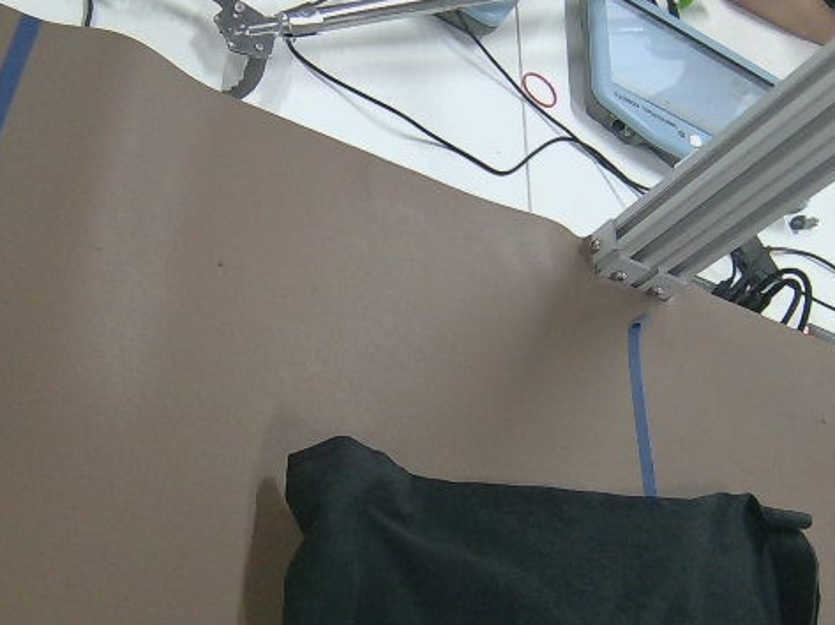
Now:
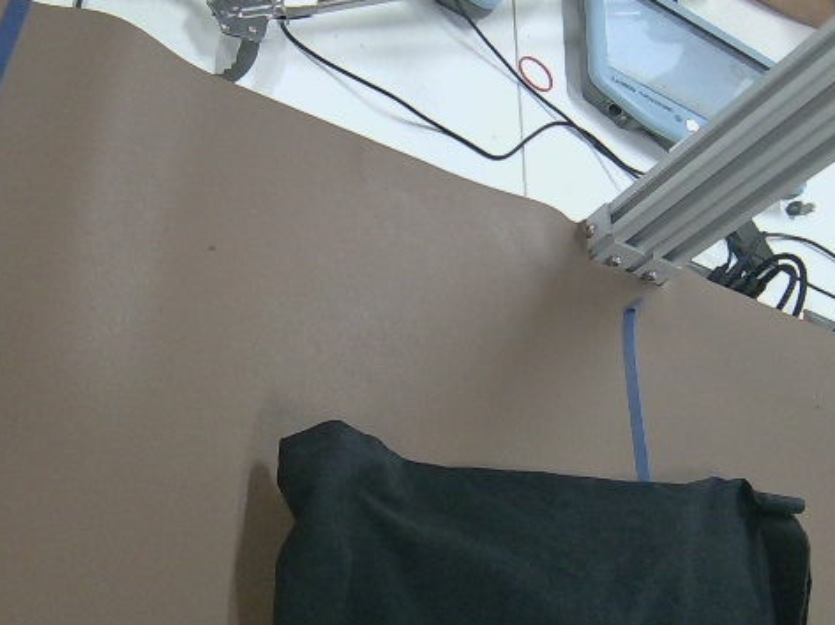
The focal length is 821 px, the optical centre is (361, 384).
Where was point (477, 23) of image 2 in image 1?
[481, 40]
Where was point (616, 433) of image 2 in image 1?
[623, 448]
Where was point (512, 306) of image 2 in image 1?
[518, 321]
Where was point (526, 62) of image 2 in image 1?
[530, 78]
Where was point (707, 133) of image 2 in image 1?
[711, 149]
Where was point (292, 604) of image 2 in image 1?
[300, 620]
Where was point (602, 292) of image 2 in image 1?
[608, 307]
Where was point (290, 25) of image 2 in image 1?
[296, 42]
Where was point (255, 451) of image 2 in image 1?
[263, 466]
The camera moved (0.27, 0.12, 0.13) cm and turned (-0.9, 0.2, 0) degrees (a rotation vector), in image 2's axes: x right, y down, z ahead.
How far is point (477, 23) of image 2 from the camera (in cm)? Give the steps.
Match in image 1: (481, 40)
Lens distortion: small
Without the rotation = (481, 40) rotated by (0.9, -0.2, 0) degrees = (479, 25)
Parallax in x = 479 - 477 = 2 px, too small to triangulate
Estimated depth: about 80.3 cm
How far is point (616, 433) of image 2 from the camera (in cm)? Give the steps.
Match in image 1: (623, 448)
Lens distortion: small
Without the rotation = (623, 448) rotated by (0.9, -0.2, 0) degrees = (620, 435)
Parallax in x = 620 - 616 = 4 px, too small to triangulate
Estimated depth: about 49.9 cm
